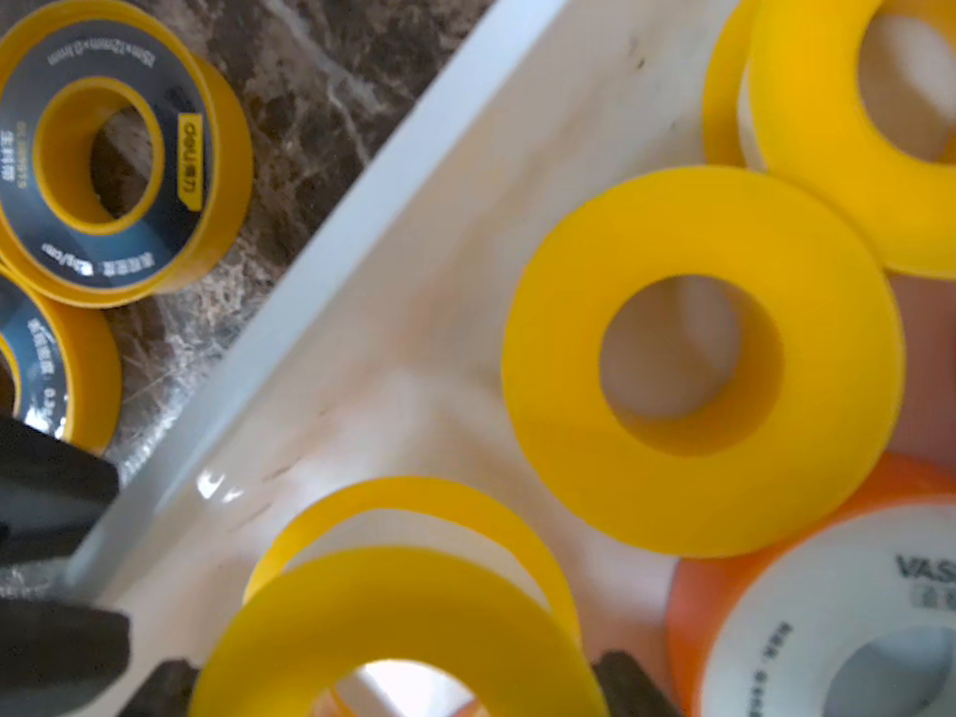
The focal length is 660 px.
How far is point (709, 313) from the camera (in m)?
0.124
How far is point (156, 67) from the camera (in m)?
0.128
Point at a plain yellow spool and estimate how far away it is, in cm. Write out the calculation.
Position in the image: (714, 480)
Edge pixels: (623, 184), (782, 537)
Size in the image = sqrt((782 - 623)^2 + (537 - 184)^2) = 387 px
Real size: about 5.7 cm
Depth = focal length * real size / size in the image = 660 * 5.7 / 387 = 9.7 cm
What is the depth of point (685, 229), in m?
0.100
